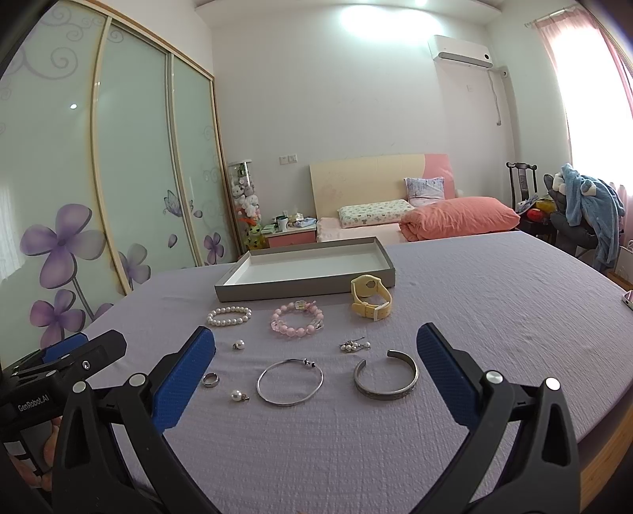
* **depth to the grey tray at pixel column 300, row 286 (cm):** 40.8
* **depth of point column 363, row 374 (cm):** 23.5
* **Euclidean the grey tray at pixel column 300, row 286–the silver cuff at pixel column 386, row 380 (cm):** 22.5
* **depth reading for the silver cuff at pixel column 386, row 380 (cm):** 22.0
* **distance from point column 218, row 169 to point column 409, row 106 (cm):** 206.8
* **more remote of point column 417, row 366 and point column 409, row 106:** point column 409, row 106
